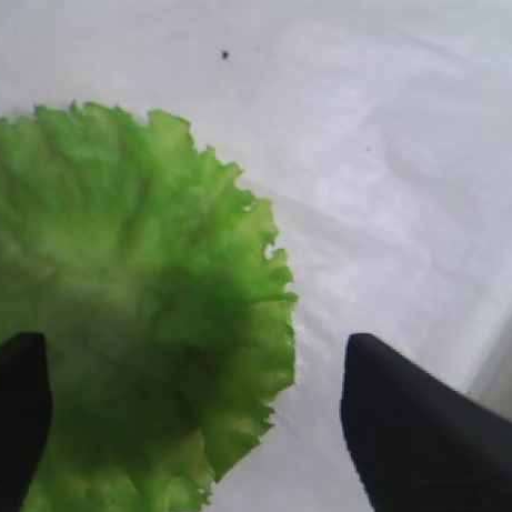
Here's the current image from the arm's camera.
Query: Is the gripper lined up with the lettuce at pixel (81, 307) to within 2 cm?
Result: No.
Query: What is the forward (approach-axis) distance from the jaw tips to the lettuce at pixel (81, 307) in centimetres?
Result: 2.7 cm.
